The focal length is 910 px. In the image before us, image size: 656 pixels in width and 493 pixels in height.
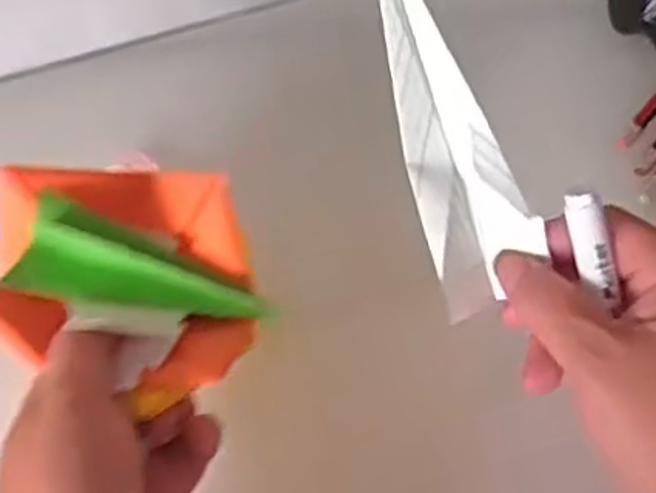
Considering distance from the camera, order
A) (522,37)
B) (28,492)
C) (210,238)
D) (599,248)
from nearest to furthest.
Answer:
(28,492) → (599,248) → (210,238) → (522,37)

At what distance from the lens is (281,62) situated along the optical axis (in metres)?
0.457

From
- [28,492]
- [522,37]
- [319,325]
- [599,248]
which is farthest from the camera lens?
[522,37]

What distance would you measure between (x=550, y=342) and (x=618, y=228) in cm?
4.7

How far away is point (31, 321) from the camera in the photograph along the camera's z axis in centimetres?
32.2

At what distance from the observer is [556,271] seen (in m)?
0.324

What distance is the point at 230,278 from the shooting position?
34.4 centimetres

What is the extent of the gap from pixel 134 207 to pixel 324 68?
142 millimetres

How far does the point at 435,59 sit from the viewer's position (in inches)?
13.05

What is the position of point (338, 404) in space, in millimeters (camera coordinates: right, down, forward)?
(5, 74, 428)

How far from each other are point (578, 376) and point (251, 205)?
198 millimetres

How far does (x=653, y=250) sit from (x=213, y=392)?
206 millimetres

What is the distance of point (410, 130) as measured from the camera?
13.14 inches

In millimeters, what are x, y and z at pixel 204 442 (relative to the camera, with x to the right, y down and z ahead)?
(-46, 73, 338)

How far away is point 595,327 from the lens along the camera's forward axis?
0.299 meters

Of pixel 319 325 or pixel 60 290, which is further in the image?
pixel 319 325

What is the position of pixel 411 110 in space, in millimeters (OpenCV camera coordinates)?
(31, -50, 333)

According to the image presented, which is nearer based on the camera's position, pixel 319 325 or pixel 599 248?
pixel 599 248

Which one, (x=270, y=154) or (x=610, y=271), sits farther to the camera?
(x=270, y=154)

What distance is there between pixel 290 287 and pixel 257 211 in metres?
0.040

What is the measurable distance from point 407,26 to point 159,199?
0.114 meters

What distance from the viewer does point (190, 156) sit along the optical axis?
44.9 cm

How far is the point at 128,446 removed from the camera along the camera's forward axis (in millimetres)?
296
